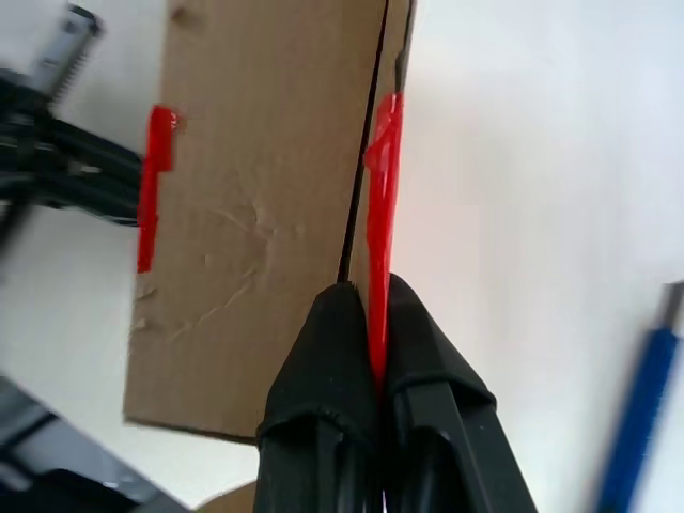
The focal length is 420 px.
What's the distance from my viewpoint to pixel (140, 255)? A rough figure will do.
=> Roughly 0.12 m from the viewpoint.
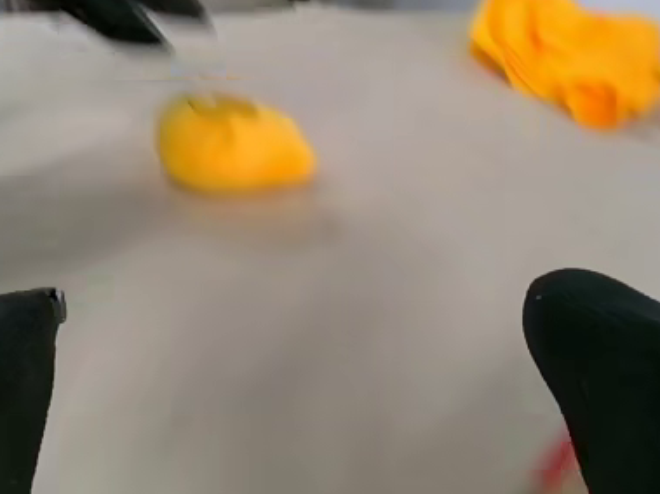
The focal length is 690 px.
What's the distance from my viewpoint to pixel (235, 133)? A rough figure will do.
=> Roughly 0.42 m from the viewpoint.
